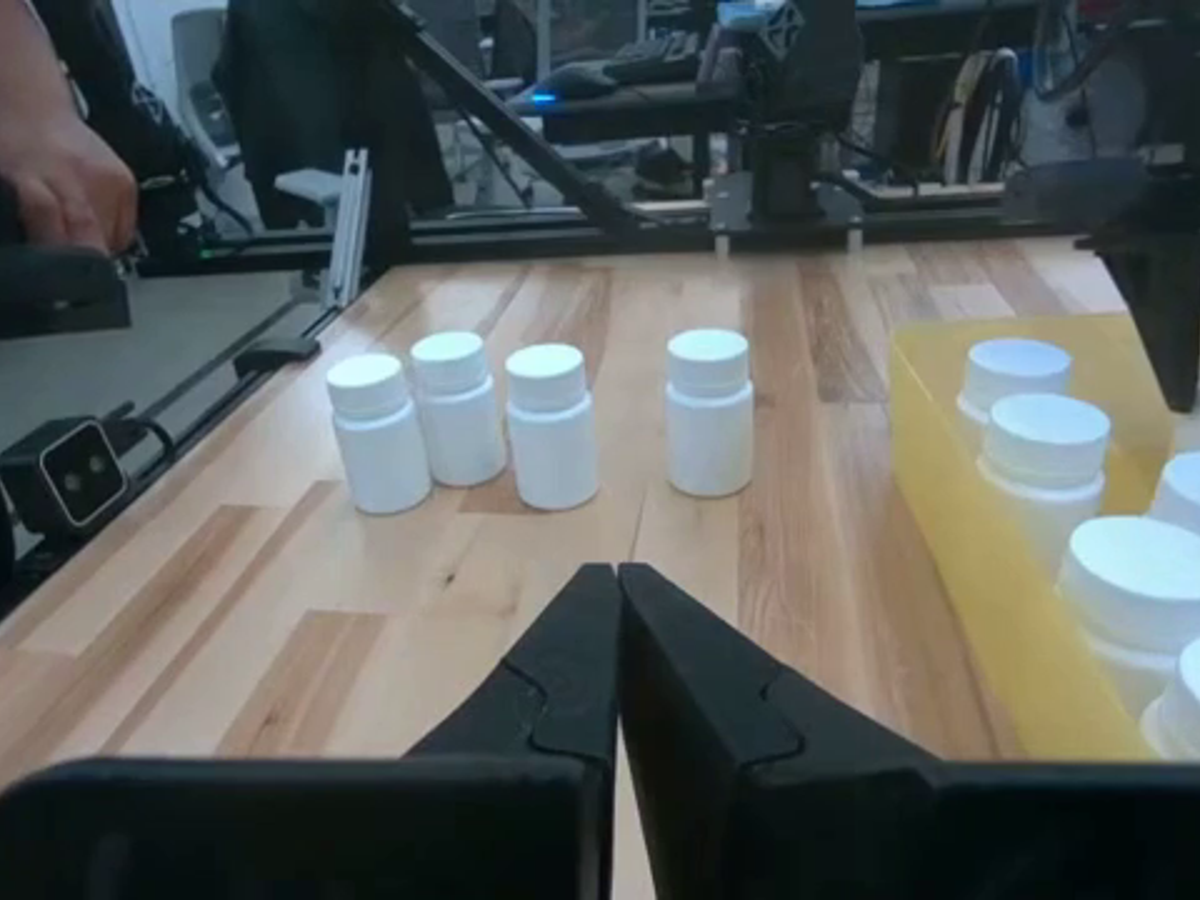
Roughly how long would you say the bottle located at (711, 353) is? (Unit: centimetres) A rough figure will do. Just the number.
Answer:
8
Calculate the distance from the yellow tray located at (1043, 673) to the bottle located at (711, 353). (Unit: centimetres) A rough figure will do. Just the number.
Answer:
18
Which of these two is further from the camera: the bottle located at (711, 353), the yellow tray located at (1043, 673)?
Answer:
bottle
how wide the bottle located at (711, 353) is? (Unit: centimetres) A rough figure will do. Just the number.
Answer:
4
